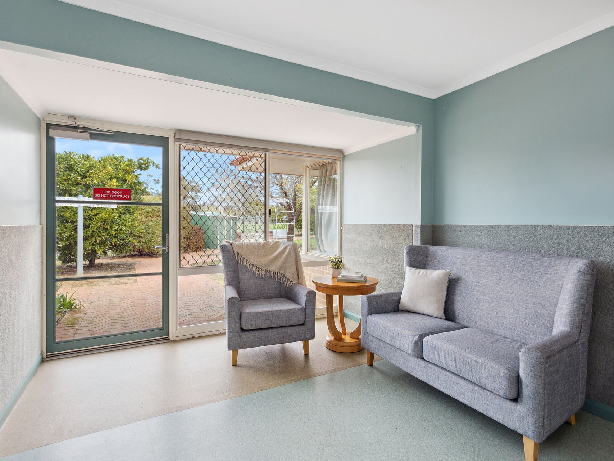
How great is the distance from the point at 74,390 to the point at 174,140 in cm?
249

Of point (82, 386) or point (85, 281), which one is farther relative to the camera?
point (85, 281)

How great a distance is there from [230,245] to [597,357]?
3121mm

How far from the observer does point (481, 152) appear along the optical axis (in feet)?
9.98

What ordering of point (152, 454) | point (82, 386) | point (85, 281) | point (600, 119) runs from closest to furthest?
point (152, 454)
point (600, 119)
point (82, 386)
point (85, 281)

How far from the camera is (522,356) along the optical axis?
177 centimetres

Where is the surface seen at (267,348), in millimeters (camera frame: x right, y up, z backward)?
(-396, -1199, -3448)

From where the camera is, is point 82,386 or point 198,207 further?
point 198,207

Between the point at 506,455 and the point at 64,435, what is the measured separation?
8.35ft

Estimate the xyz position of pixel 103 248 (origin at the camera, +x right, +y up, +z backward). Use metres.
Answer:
(-2.12, -0.19, -3.56)

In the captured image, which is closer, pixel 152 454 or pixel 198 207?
pixel 152 454

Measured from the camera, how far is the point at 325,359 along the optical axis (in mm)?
3146

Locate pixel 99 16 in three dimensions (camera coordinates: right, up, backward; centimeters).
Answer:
(-128, 133, -212)

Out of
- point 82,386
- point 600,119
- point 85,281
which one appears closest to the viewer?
point 600,119

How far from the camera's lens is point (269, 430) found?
2076mm

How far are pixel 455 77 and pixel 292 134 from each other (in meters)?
1.78

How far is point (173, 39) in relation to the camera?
2337 millimetres

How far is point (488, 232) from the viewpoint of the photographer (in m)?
2.97

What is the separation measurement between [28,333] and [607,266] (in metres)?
4.30

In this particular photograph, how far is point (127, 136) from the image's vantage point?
11.8 ft

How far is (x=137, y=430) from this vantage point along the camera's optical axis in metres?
2.09

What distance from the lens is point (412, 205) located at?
365 cm

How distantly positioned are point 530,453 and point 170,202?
11.9 feet
